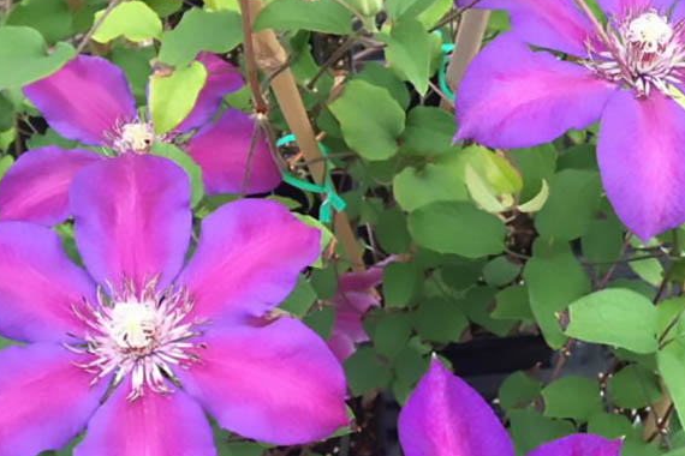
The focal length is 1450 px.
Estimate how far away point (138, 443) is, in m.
0.52
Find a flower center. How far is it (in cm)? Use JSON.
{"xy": [141, 335], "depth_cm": 53.5}
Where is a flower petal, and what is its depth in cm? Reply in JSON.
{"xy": [453, 453], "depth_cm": 50.5}
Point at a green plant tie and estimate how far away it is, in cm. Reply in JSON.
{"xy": [314, 186], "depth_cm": 63.1}
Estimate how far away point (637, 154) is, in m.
0.53
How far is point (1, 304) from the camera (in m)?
0.53
